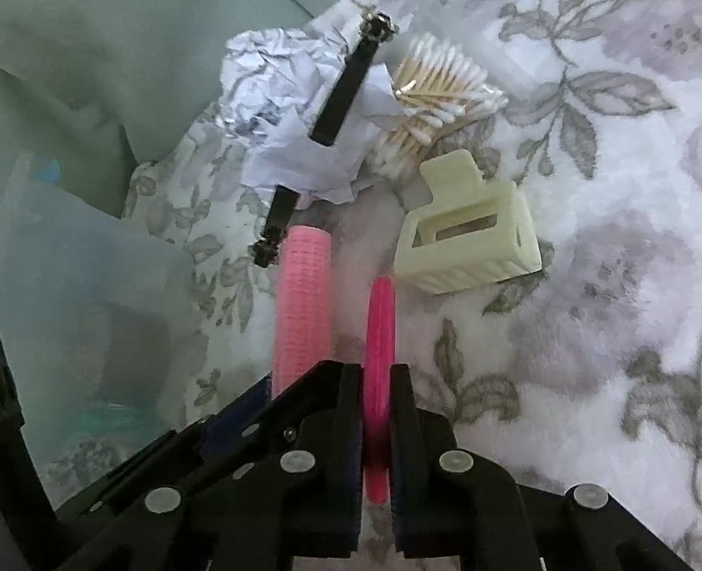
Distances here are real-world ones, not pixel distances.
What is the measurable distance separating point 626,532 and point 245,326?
0.831ft

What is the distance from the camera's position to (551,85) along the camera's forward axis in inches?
7.07

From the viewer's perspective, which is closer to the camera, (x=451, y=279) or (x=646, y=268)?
(x=646, y=268)

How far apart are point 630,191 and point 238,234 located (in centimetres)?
25.9

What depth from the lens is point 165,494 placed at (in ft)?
0.239

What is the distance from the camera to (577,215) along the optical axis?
15.9cm

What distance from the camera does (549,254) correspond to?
0.164 metres

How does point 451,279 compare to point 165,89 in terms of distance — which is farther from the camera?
point 165,89

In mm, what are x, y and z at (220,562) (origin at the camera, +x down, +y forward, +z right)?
(44, 56, -21)

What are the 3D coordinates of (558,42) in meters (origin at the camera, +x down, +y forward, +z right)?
(-0.125, 0.181, 0.108)

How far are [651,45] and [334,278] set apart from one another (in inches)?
8.12

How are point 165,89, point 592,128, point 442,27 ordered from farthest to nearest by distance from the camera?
point 165,89
point 442,27
point 592,128

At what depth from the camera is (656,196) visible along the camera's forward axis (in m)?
0.136

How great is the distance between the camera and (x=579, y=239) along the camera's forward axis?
0.512ft

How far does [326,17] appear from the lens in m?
0.294

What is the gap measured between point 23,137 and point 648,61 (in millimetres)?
507

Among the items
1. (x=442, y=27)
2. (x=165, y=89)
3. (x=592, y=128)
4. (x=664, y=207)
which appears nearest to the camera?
(x=664, y=207)

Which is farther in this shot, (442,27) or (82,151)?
(82,151)

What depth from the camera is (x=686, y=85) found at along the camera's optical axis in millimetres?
132

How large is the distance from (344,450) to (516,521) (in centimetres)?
3.9

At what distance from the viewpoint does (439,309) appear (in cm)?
19.2

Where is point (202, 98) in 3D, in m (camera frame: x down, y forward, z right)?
(-0.175, 0.369, -0.143)

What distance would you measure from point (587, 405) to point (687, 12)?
194 millimetres
